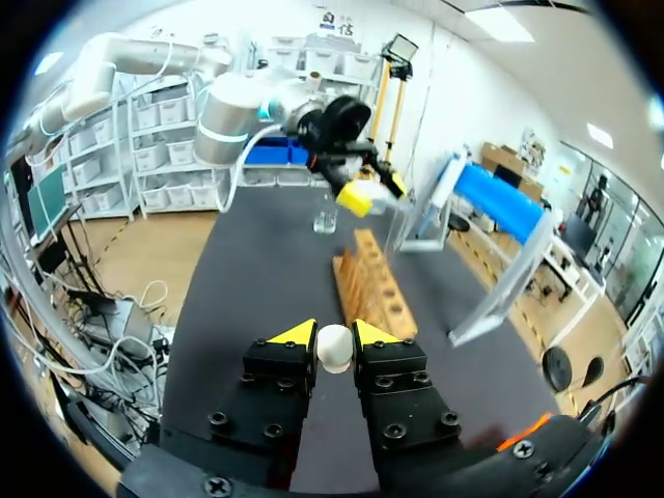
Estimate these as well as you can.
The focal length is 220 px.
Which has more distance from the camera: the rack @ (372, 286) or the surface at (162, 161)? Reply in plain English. The surface at (162, 161) is the more distant one.
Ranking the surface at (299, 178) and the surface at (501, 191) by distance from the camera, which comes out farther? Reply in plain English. The surface at (299, 178).
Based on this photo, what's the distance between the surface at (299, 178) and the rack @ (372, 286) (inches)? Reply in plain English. Just about 79.6 inches.
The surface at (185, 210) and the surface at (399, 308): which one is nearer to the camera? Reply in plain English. The surface at (399, 308), it seems.
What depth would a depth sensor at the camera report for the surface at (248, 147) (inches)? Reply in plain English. Roughly 12.7 inches.
